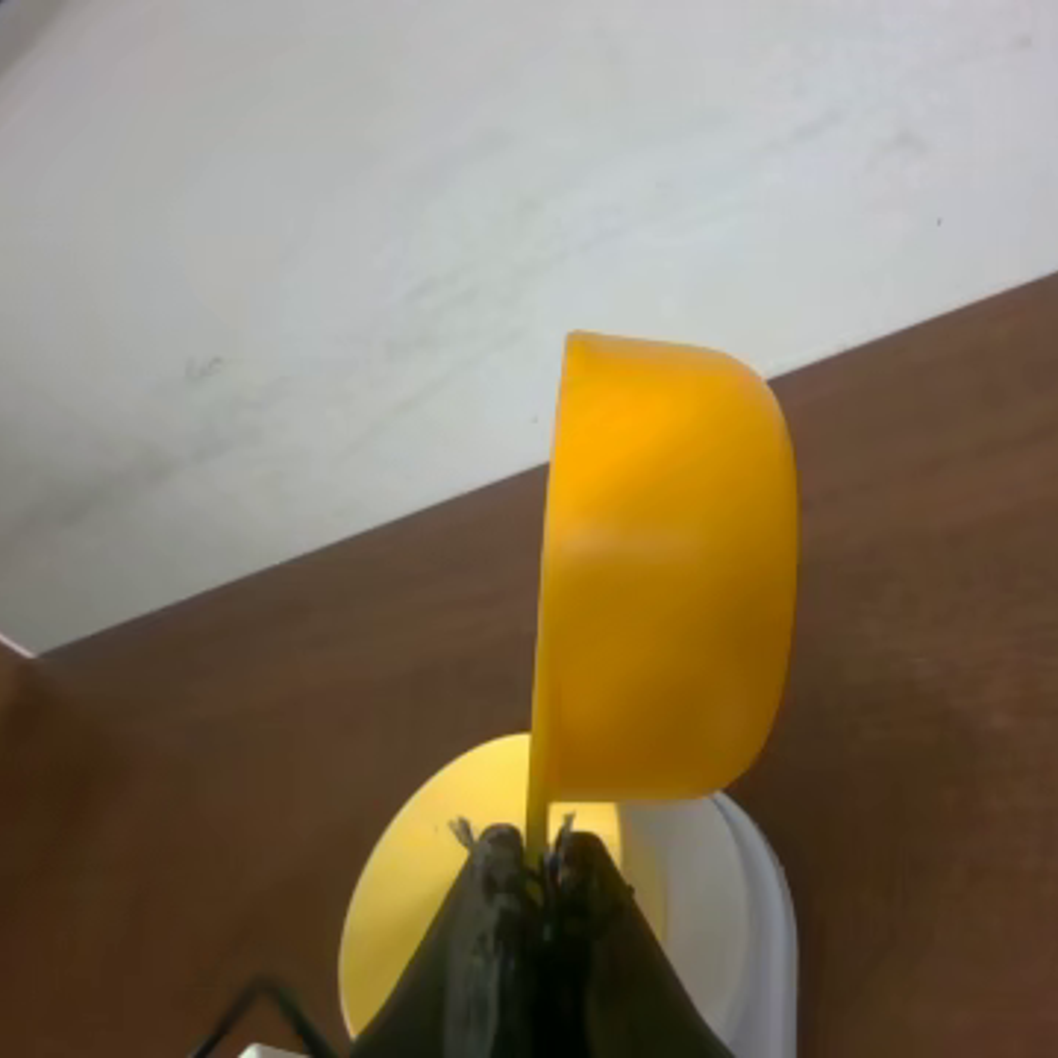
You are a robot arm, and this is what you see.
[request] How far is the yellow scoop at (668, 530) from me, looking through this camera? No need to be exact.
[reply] around 4 in
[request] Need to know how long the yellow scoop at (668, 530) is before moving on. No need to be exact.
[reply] around 2 in
